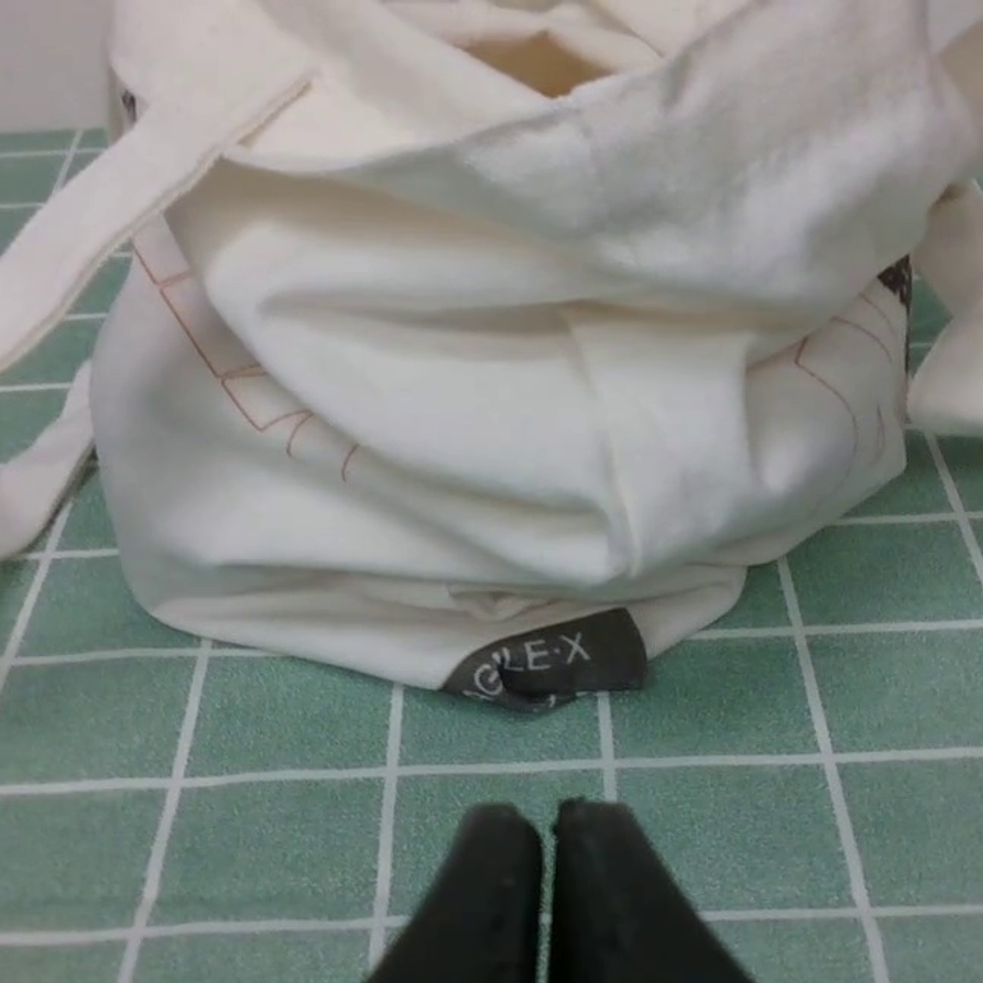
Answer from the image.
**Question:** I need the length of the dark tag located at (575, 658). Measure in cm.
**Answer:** 4.5 centimeters

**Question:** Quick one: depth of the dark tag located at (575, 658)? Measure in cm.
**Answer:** 29.6 centimeters

